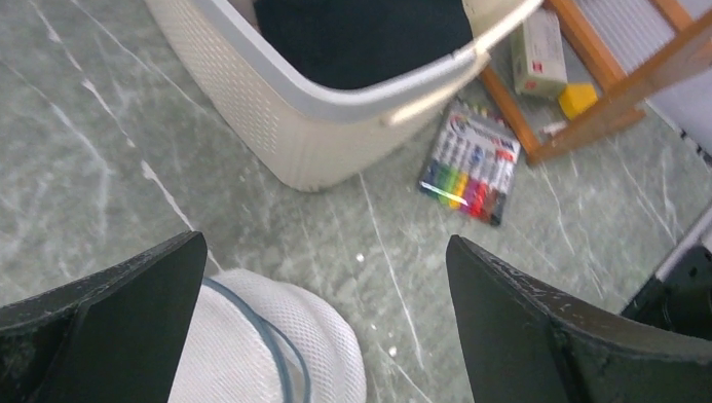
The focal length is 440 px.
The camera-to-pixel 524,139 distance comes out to 52.8 centimetres.
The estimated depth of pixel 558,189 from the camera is 54.0 centimetres.
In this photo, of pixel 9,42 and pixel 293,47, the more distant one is pixel 9,42.
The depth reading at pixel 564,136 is 47.2 centimetres.
